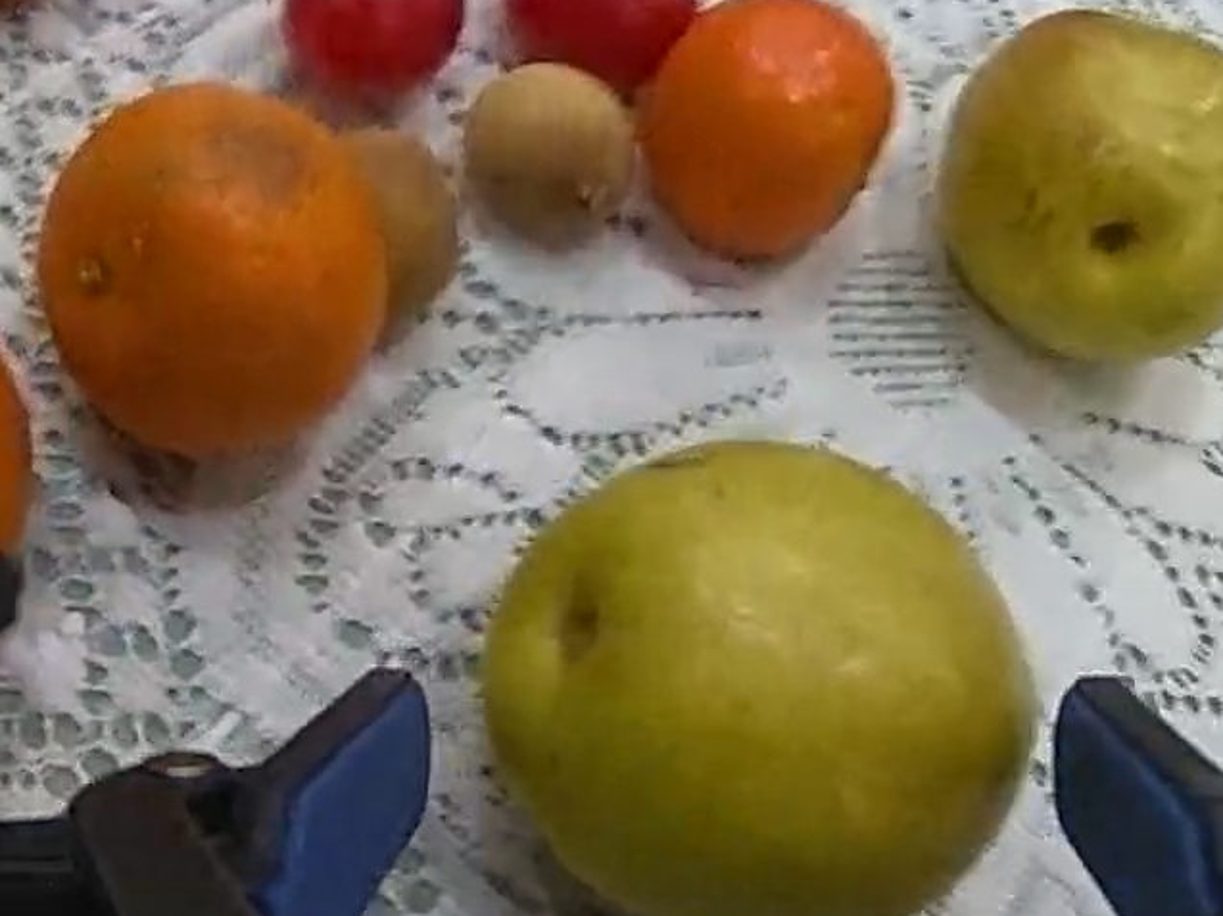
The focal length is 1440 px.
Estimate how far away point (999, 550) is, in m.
0.240
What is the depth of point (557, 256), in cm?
23.6
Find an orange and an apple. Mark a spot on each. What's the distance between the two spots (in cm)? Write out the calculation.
Orange: pixel (208, 233), depth ~ 16.0 cm
Apple: pixel (1114, 164), depth ~ 22.6 cm
Offset in the image plane ~ 12.3 cm
Depth offset = 22.6 - 16.0 = 6.6 cm
Distance = sqrt(offset in the image plane**2 + depth offset**2) = sqrt(12.3**2 + 6.6**2) = 14.0 cm
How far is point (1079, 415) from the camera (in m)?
0.266
